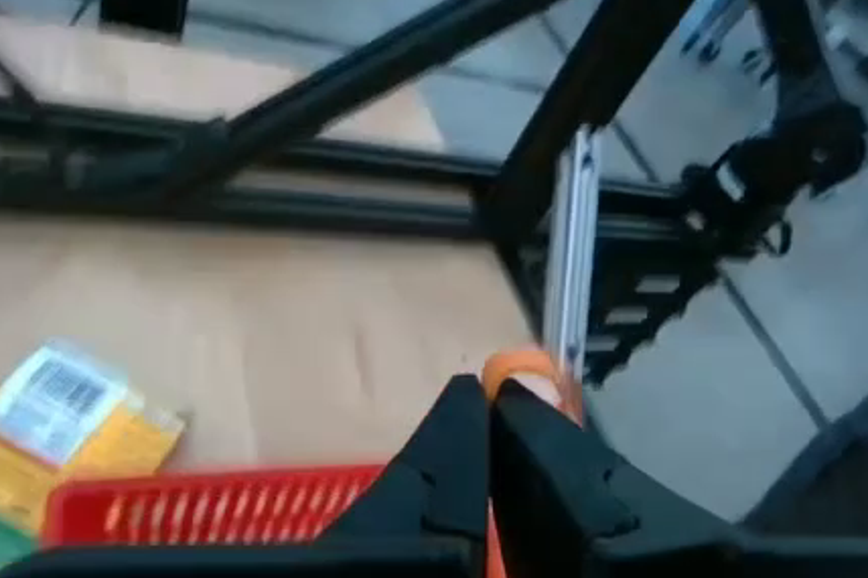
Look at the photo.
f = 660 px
1. How far off are the gripper fingertips from the red basket at pixel (250, 508)?
A) 153 millimeters B) 107 millimeters
A
